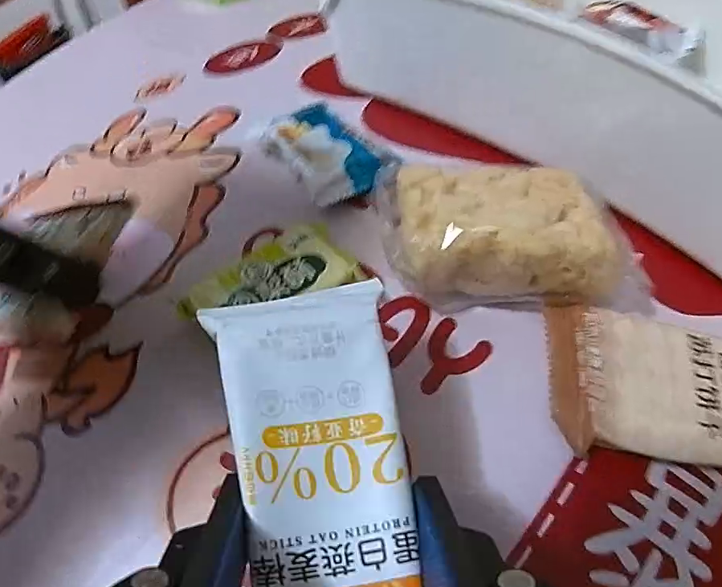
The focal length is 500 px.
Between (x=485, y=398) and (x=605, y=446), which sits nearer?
(x=605, y=446)

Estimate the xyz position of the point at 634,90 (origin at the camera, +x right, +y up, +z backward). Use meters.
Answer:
(0.111, 0.086, -0.166)

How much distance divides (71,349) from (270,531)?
0.146 meters

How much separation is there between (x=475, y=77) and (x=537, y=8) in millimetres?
54

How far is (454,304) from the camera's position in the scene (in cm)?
18.9

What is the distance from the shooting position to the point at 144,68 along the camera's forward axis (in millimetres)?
360

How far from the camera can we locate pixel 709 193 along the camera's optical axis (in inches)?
6.66

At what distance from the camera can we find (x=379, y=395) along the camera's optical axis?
0.385ft

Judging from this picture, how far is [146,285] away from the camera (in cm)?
20.9

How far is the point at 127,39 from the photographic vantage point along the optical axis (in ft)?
1.384

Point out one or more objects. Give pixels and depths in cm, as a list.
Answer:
- white-and-orange oat bar wrapper (330, 499): 10.4 cm
- white curved bin (611, 129): 18.8 cm

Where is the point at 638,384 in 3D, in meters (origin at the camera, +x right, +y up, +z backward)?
(0.099, -0.029, -0.152)

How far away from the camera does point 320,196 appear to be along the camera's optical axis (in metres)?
0.217

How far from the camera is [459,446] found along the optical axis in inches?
6.18

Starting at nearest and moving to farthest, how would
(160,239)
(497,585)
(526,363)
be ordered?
1. (497,585)
2. (526,363)
3. (160,239)

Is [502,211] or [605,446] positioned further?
[502,211]

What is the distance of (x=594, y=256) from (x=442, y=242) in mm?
57

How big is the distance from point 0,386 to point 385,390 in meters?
0.185
